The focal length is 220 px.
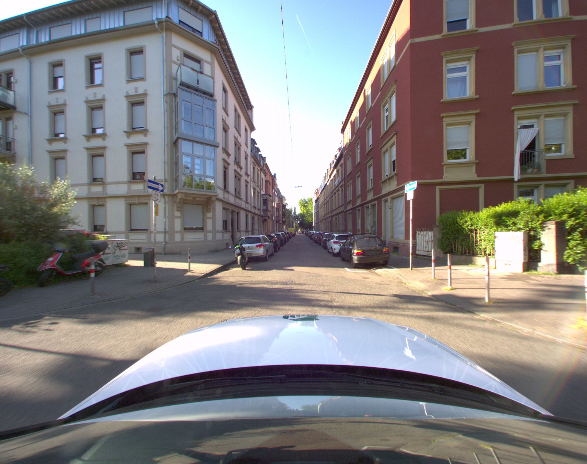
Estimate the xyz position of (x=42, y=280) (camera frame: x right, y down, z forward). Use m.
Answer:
(-7.42, 1.42, 6.38)

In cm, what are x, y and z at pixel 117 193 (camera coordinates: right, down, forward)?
(-1184, -243, 1446)

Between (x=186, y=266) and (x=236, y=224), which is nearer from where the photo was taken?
(x=186, y=266)

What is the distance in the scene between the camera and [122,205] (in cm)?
1466

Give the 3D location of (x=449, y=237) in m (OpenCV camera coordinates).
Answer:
(6.77, 0.30, 9.76)

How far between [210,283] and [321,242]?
18.2 m

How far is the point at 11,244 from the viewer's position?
257 inches

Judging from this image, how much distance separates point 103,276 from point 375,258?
10092 mm

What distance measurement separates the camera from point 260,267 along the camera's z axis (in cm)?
996

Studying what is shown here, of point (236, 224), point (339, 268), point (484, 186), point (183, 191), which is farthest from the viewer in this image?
point (236, 224)

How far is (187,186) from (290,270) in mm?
8922

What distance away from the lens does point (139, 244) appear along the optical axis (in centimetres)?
1434

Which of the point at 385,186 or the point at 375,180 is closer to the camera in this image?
the point at 385,186

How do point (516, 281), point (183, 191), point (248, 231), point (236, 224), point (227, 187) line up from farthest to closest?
point (248, 231), point (236, 224), point (227, 187), point (183, 191), point (516, 281)

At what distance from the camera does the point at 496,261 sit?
7.82m

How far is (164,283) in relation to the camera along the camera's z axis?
687 centimetres

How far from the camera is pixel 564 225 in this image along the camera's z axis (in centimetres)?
673

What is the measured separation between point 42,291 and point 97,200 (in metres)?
11.9

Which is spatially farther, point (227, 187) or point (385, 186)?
point (227, 187)

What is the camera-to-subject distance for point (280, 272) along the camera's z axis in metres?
8.47

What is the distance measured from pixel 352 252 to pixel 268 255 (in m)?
5.14

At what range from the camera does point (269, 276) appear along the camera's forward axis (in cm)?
780

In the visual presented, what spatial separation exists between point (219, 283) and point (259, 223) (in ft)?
88.4
